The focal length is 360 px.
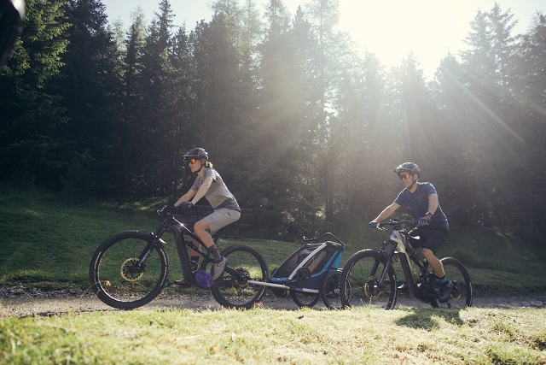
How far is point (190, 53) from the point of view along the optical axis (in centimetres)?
3359

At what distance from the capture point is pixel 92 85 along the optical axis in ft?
93.7

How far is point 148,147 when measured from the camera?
30.2m

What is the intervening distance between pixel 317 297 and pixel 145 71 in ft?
105

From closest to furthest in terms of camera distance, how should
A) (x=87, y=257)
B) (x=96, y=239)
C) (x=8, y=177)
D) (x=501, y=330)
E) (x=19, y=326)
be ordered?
(x=19, y=326) → (x=501, y=330) → (x=87, y=257) → (x=96, y=239) → (x=8, y=177)

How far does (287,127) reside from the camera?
20.7m

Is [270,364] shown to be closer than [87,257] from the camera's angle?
Yes

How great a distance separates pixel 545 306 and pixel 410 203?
24.1ft

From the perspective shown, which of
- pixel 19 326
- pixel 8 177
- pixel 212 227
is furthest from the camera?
pixel 8 177

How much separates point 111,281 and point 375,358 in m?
3.62

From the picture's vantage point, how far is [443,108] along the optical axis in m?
33.0

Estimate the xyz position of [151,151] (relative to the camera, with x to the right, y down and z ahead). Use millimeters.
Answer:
(-10336, -2611, 30203)

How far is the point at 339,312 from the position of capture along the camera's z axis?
4.89 metres

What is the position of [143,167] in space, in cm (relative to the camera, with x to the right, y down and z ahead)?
(-1140, -128, 3134)

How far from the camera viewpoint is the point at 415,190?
7.52 m

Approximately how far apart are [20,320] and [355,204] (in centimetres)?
2666

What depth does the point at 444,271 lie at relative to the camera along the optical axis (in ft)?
24.4

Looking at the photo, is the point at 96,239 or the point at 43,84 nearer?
the point at 96,239

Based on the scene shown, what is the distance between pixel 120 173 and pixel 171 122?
5742mm

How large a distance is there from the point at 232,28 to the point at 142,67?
11093 mm

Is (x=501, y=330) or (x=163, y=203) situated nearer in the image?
(x=501, y=330)

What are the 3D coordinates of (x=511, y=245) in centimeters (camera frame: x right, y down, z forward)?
(1859, 492, 2769)

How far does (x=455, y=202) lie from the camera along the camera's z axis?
2800 centimetres
